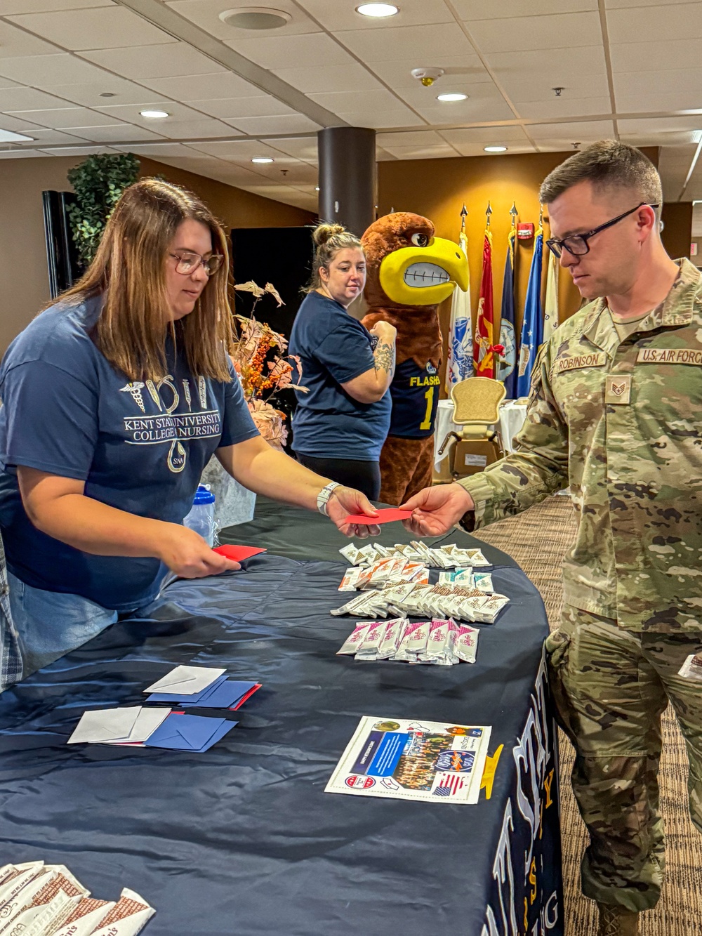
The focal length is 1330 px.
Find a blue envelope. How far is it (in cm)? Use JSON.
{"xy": [189, 733], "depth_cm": 176.3}
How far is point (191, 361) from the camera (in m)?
2.171
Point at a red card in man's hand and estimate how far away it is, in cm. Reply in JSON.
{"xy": [380, 517], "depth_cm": 220.9}
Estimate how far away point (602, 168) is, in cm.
199.3
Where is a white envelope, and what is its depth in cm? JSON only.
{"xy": [117, 725], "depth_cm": 177.3}
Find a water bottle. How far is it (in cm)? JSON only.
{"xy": [202, 514], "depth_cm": 254.4}
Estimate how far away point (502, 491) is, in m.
2.196
